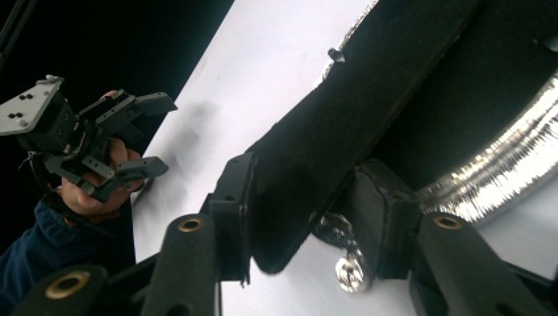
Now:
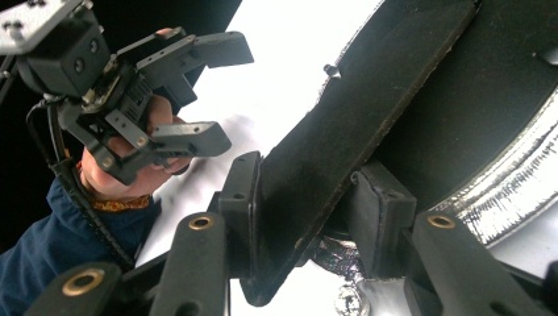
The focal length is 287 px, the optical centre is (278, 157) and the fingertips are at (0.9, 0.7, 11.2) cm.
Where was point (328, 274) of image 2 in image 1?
[330, 247]
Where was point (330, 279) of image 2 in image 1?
[333, 252]
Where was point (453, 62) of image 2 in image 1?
[459, 49]
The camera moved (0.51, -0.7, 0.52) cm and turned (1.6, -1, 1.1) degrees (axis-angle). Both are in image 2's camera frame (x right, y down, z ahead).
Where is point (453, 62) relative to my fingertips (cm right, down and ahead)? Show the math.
Match in image 1: (459, 49)
Lens distortion: small, but there's too little parallax to triangulate reliably
Estimated depth ≈ 9.5 cm
Right of the camera = (x − centre x) × depth / focal length = (453 − 278) × 9.5 / 287 = 5.8 cm
Down from the camera = (y − centre y) × depth / focal length = (62 − 157) × 9.5 / 287 = -3.1 cm
Offset = (right, down, depth) − fingertips = (5.8, -3.1, 9.5) − (0.9, 0.7, 11.2) = (4.9, -3.8, -1.7) cm
Between the fingers? no
